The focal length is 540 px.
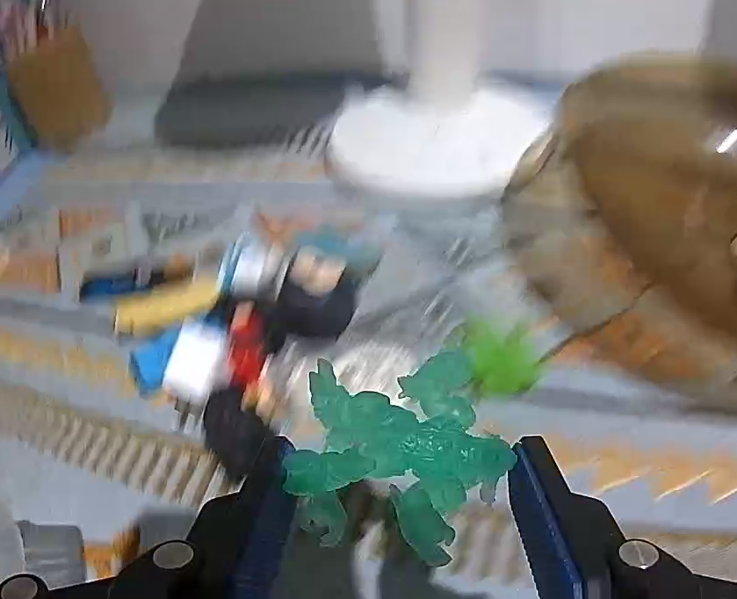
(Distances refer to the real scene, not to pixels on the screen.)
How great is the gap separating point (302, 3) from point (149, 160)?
0.639ft

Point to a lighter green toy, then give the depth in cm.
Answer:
(507, 362), 23.3 cm

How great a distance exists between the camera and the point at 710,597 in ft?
0.21

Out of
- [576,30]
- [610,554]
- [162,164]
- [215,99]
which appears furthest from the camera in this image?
[215,99]

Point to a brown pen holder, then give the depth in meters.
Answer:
[54, 94], 0.465 meters

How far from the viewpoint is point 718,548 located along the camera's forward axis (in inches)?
6.65

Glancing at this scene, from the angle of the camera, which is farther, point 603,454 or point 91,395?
point 91,395

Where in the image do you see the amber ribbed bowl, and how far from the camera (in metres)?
(735, 234), 0.284 metres

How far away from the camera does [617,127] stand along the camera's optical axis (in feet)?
1.04

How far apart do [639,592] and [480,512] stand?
0.466ft

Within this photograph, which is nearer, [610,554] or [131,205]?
[610,554]

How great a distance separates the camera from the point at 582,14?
366mm

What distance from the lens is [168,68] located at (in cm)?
51.9

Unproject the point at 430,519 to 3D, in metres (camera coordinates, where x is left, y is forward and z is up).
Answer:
(-0.013, 0.110, -0.047)

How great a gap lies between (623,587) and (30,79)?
602mm

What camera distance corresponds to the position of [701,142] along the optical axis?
1.084 ft

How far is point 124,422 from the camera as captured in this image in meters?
0.26

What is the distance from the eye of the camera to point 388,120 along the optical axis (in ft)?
1.28

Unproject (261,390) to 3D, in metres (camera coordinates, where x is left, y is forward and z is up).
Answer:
(0.045, 0.224, -0.038)

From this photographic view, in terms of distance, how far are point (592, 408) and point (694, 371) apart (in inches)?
2.36
